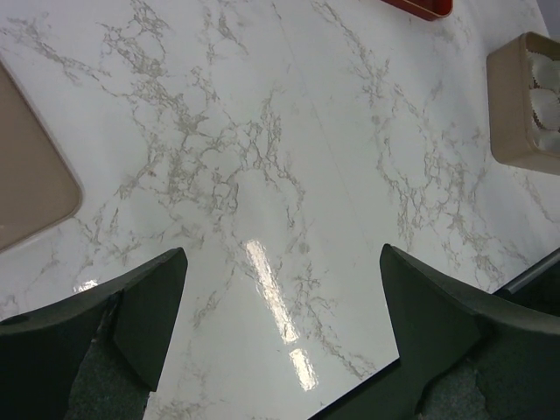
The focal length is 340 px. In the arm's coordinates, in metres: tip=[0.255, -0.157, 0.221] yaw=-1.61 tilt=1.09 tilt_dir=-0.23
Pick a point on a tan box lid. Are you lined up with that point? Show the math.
Tan box lid: at (39, 190)
Spot straight below the gripper: (212, 265)
Offset right in the image ≈ -0.154 m
Offset up in the image ≈ 0.064 m
Image right, in the arm's axes = (cos(yaw), sin(yaw)) = (cos(-1.61), sin(-1.61)) = (-0.039, -0.999)
Image up, in the arm's axes = (-sin(yaw), cos(yaw)) = (0.999, -0.039)
Move = offset right × image right + offset up × image up = -0.154 × (-0.039, -0.999) + 0.064 × (0.999, -0.039) = (0.070, 0.151) m
Target = tip + move = (0.255, -0.157) + (0.070, 0.151) = (0.325, -0.006) m
Length of the move = √(0.070² + 0.151²) = 0.166 m
Lined up (within 0.02 m)? 0.166 ≥ 0.02, so no
